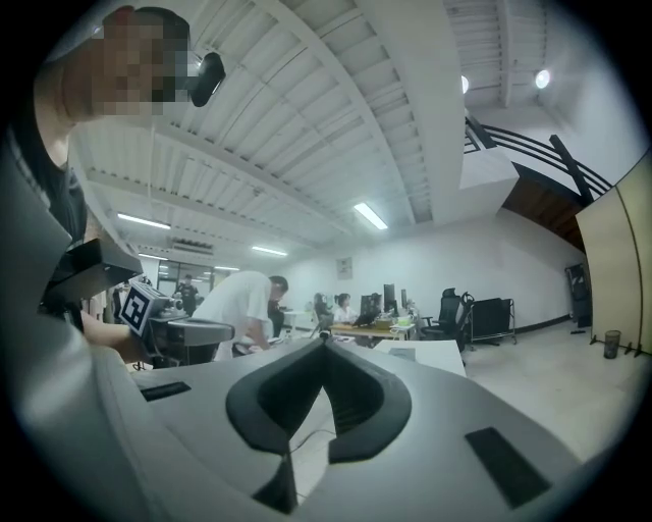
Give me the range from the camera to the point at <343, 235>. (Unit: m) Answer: 4.989 m
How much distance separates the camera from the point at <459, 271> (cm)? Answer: 301.2 cm
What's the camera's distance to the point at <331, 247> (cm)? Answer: 514.3 cm
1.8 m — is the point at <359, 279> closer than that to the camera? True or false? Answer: false
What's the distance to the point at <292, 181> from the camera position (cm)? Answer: 257.6 cm
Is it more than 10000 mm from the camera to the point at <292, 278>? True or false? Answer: false
